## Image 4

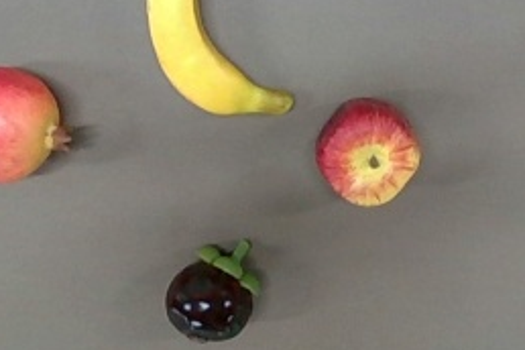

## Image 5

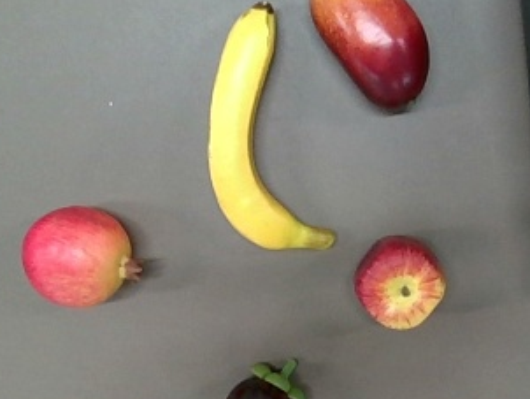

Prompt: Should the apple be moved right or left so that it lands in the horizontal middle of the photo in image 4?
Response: left

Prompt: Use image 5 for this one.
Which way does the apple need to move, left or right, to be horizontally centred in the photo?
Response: left

